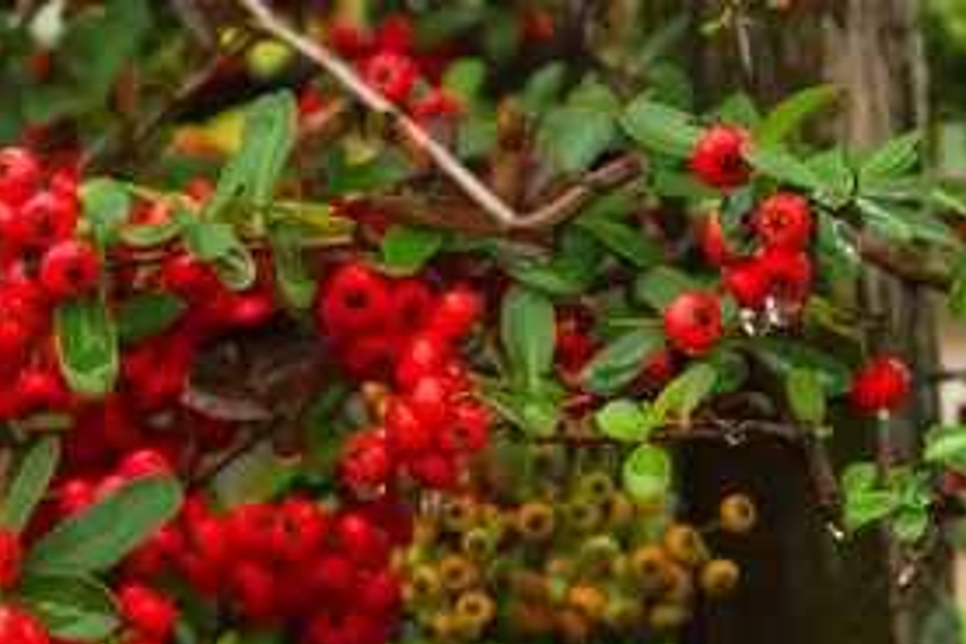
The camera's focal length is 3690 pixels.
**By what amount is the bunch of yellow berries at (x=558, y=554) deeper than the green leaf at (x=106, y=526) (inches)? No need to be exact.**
4

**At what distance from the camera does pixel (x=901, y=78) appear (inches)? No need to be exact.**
19

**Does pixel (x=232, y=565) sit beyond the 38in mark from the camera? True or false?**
False.

